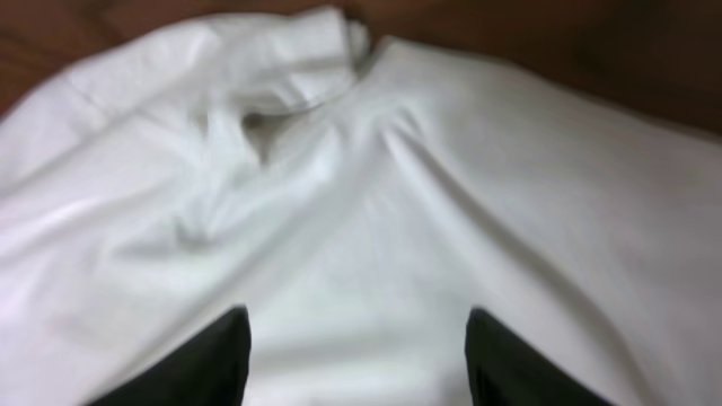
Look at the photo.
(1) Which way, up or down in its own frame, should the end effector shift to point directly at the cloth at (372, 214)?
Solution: down
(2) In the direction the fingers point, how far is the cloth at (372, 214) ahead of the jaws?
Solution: 129 millimeters
